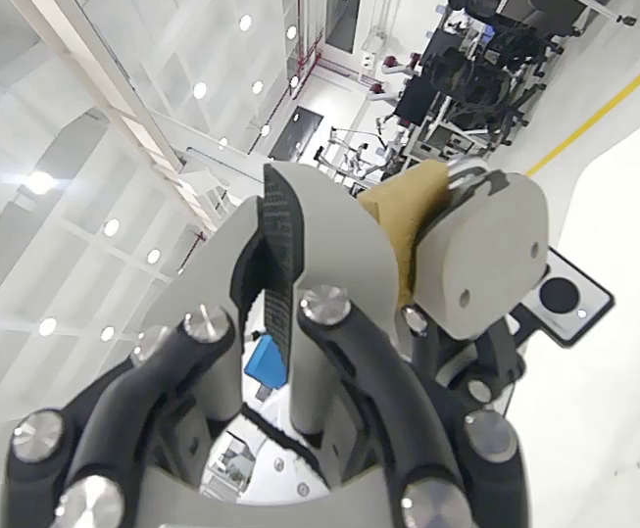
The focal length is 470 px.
Question: nearer the camera? the spot at pixel (4,246) or the spot at pixel (326,236)
A: the spot at pixel (326,236) B: the spot at pixel (4,246)
Answer: A: the spot at pixel (326,236)

Question: From the camera, how far is the spot at pixel (477,491)?
A: 6 cm B: 12 cm C: 17 cm D: 8 cm
Answer: D: 8 cm

Question: How far from the camera would you say the spot at pixel (22,226) is?
A: 411 cm B: 757 cm C: 2565 cm D: 1394 cm
Answer: A: 411 cm

Question: Guess how far the spot at pixel (298,526) is from the lens.
A: 4 cm B: 7 cm
Answer: B: 7 cm

Question: Estimate the true distance between the spot at pixel (326,236) and the spot at pixel (298,526).
A: 6 cm B: 13 cm C: 3 cm
Answer: A: 6 cm

Question: How far apart, point to point, are the spot at pixel (22,226) and the spot at pixel (4,246)?
A: 2 cm B: 11 cm C: 5 cm D: 24 cm
Answer: D: 24 cm

